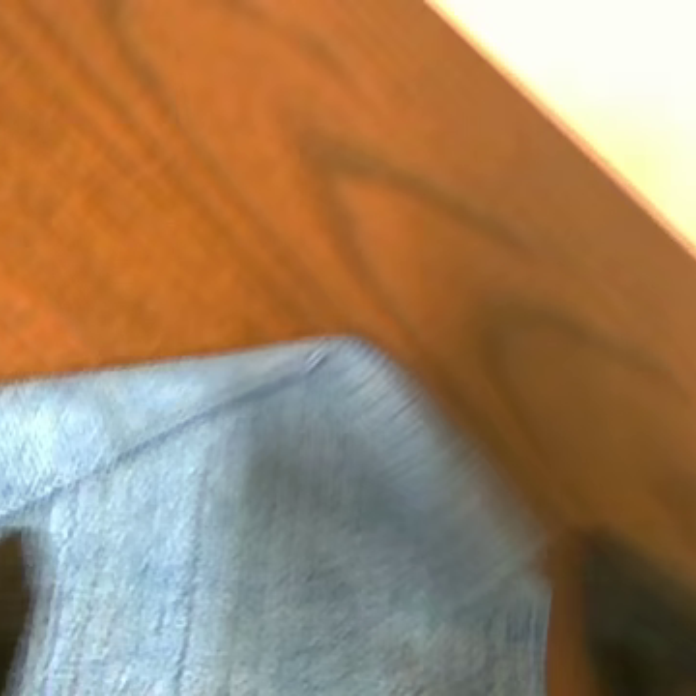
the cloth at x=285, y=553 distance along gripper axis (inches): 3.3
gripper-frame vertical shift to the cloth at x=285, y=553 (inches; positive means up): -2.9
